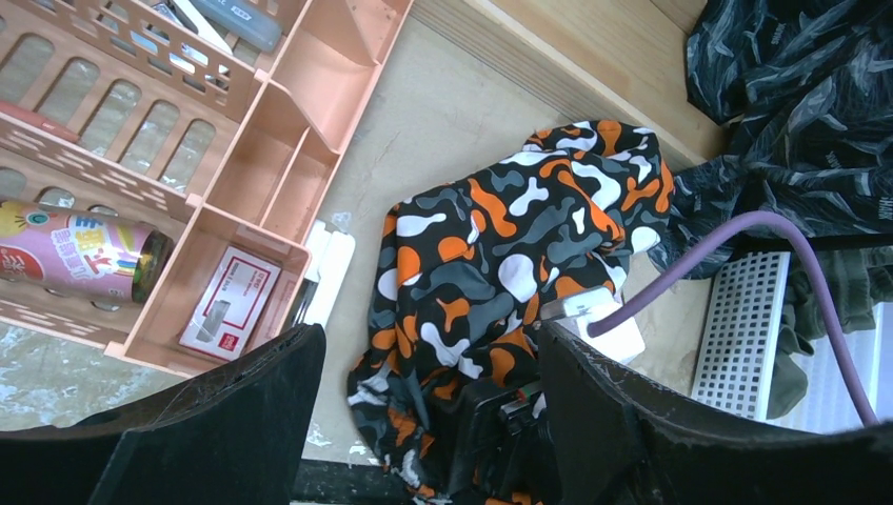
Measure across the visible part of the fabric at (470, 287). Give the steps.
Actual span ≈ 35.6 cm
Edges: (356, 422), (613, 121)
Span in the image = √((613 - 356)² + (422 - 121)²) = 396 px
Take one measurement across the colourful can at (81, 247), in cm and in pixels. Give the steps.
Actual span ≈ 4.6 cm
Edges: (72, 295), (88, 212)
Span in the image = √((88 - 72)² + (295 - 212)²) = 85 px
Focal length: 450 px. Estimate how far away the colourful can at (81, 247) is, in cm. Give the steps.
Distance from the camera = focal length · actual span / span in the image = 450 · 4.6 / 85 = 24.4 cm
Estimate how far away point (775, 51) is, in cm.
60.1
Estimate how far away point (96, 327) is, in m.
0.260
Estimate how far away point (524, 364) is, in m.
0.321
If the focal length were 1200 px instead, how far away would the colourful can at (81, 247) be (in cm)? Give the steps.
Distance from the camera = focal length · actual span / span in the image = 1200 · 4.6 / 85 = 64.9 cm
